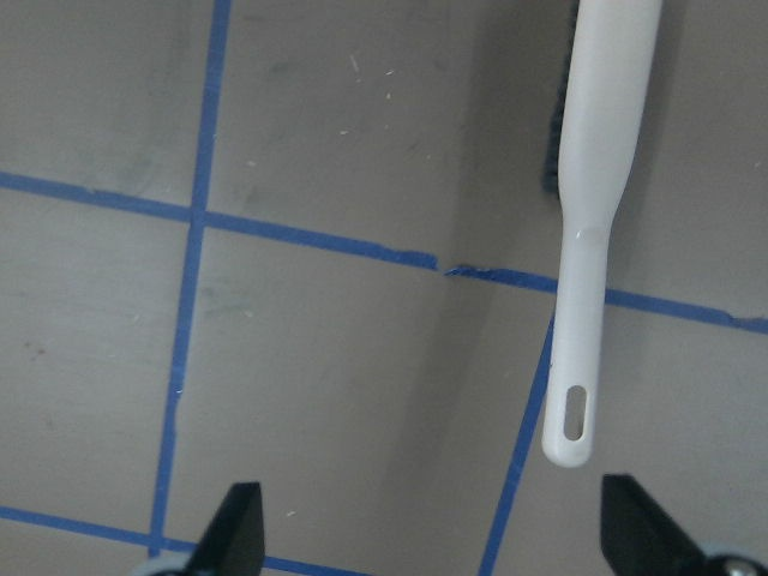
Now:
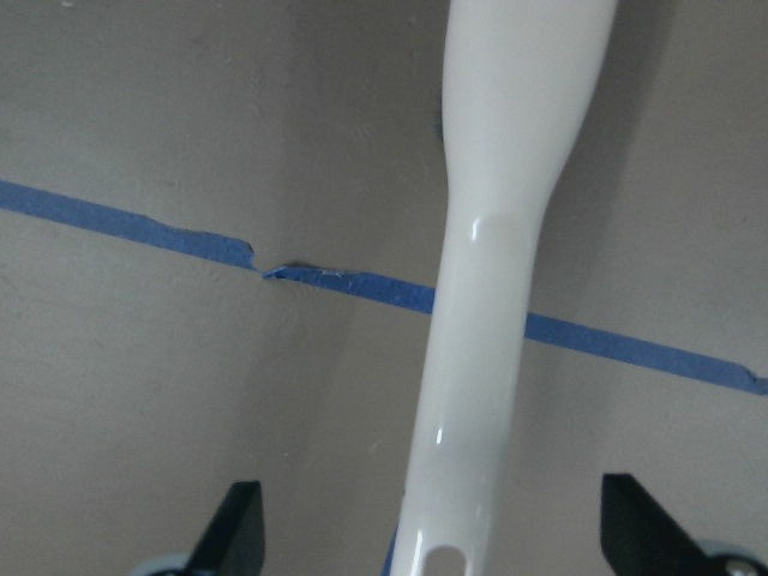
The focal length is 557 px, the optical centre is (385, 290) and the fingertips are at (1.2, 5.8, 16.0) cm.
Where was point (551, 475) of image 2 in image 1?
[614, 388]
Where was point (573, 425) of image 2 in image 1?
[625, 354]
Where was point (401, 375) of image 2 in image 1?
[522, 328]
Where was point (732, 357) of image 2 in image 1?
[717, 306]
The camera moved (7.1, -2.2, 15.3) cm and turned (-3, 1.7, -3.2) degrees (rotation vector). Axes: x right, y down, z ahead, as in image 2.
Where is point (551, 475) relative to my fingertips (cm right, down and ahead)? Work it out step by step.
In image 1: (614, 388)
Lens distortion: small
With the camera's turn undone = (614, 388) rotated by (3, -1.7, 3.2) degrees = (588, 369)
Disparity in y = 369 - 475 = -106 px
Pixels from centre = 369 - 290 = 79 px
Depth = (focal length · move down - pixels from centre · move ahead) / disparity = (557 · (-2.2) - 79 · 15.3) / (-106) = (-1225.4 - 1208.7) / (-106) = -2434.1 / (-106) = 23.0 cm
Right of the camera = (x - centre x) · depth / focal length = (551 - 385) · 23.0 / 557 = 6.9 cm
Down from the camera = (y - centre y) · depth / focal length = (475 - 290) · 23.0 / 557 = 7.6 cm
Offset = (right, down, depth) - fingertips = (6.9, 7.6, 23.0) - (1.2, 5.8, 16.0) = (5.7, 1.8, 7.0) cm
If I closed now, would that point be between the fingertips? no
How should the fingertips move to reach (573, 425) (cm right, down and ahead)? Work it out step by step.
In image 1: (625, 354)
Lens distortion: small
With the camera's turn undone = (625, 354) rotated by (3, -1.7, 3.2) degrees = (601, 337)
Disparity in y = 337 - 425 = -88 px
Pixels from centre = 337 - 290 = 47 px
Depth = (focal length · move down - pixels from centre · move ahead) / disparity = (557 · (-2.2) - 47 · 15.3) / (-88) = (-1225.4 - 719.1) / (-88) = -1944.5 / (-88) = 22.1 cm
Right of the camera = (x - centre x) · depth / focal length = (573 - 385) · 22.1 / 557 = 7.5 cm
Down from the camera = (y - centre y) · depth / focal length = (425 - 290) · 22.1 / 557 = 5.4 cm
Offset = (right, down, depth) - fingertips = (7.5, 5.4, 22.1) - (1.2, 5.8, 16.0) = (6.3, -0.4, 6.1) cm
If I closed now, would that point be between the fingertips? no
